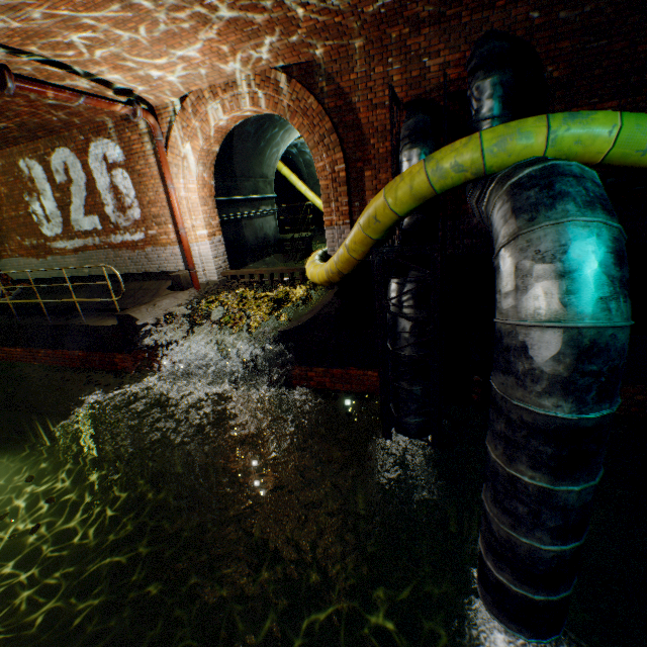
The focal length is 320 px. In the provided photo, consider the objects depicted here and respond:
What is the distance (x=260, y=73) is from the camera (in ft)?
20.6

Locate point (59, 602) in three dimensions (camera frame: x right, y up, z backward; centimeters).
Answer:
(-546, -576, -669)

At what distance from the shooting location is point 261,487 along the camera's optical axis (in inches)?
307

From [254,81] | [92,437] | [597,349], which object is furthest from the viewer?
[92,437]

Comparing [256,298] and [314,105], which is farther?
[256,298]

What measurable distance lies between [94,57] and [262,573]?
1010cm

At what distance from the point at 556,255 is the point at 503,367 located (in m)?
0.67

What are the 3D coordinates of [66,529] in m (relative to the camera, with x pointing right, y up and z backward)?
(-6.57, -5.25, -8.26)

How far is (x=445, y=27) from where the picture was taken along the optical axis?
207 inches

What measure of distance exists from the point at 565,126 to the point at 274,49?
17.2ft

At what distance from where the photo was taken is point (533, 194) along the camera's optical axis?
73.5 inches

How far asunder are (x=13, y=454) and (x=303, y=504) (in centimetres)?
1033

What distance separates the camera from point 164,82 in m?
6.49

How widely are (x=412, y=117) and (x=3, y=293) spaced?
46.1 feet

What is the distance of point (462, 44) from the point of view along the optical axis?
5281mm

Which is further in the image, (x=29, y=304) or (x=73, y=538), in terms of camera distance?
(x=29, y=304)

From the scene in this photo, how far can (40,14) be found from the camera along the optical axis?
4246 mm

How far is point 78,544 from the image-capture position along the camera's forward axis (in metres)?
7.86

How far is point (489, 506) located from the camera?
2307mm

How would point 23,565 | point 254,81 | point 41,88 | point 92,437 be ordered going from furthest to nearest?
point 92,437
point 23,565
point 254,81
point 41,88

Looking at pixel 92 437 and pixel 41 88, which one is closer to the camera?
pixel 41 88

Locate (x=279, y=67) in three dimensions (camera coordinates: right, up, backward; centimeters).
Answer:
(-84, 489, -617)

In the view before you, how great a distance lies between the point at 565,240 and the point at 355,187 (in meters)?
5.54
